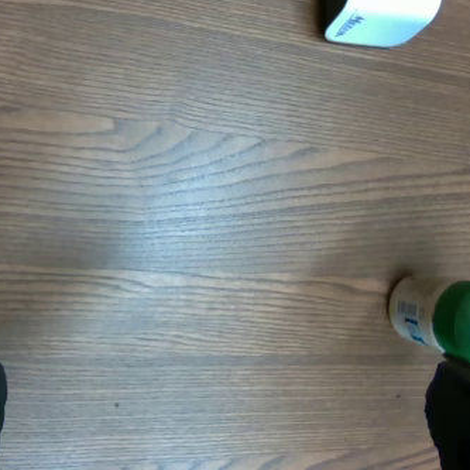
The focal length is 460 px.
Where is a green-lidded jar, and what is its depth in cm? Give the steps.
Position in the image: (452, 315)
Edge pixels: (441, 350), (464, 281)
Apparent size = √((464 - 441)² + (350 - 281)²) = 73 px
Actual size ≈ 5.8 cm
Distance from the camera = focal length · actual size / apparent size = 460 · 5.8 / 73 = 36.5 cm
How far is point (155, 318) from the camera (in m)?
0.383
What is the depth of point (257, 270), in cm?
40.8
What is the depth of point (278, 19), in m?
0.416
